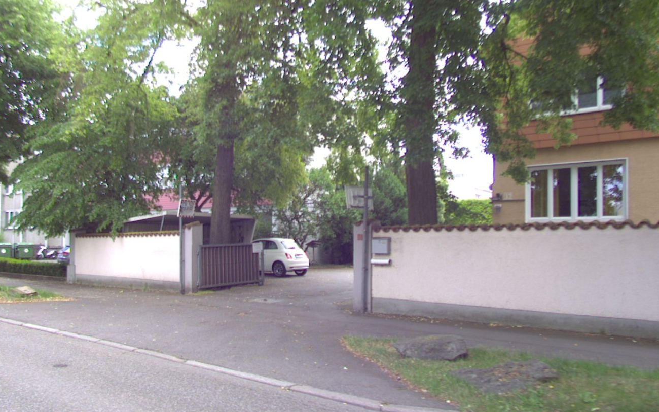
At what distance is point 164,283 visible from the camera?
1438cm

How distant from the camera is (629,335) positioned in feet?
26.8

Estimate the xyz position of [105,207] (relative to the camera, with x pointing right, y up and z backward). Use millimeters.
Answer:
(-7446, -32, -16052)

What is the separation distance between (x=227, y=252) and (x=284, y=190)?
3744 millimetres

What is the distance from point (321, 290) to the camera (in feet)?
48.6

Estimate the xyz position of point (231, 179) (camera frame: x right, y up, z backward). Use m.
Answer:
(-3.03, 0.80, -15.28)

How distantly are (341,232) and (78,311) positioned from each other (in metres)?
19.5

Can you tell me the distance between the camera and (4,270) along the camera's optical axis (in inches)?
839

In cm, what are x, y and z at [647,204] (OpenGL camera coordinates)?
(934, 1, -1628)

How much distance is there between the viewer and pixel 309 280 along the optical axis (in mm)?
18477

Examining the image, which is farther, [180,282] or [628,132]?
[628,132]

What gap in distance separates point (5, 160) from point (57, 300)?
433 inches

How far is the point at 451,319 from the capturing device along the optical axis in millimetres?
9686

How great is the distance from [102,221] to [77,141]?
390cm

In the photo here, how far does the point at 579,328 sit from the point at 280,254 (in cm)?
1248

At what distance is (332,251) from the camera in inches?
1185

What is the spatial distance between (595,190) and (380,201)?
12.7 m

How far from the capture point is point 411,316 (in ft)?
32.7

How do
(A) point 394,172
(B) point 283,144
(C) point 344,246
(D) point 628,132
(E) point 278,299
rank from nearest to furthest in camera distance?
1. (B) point 283,144
2. (E) point 278,299
3. (D) point 628,132
4. (C) point 344,246
5. (A) point 394,172

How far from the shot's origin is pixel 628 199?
16560 millimetres

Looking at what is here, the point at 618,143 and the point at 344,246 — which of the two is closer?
the point at 618,143

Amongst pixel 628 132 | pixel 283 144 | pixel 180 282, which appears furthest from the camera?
pixel 628 132

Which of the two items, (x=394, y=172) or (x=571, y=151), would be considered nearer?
(x=571, y=151)
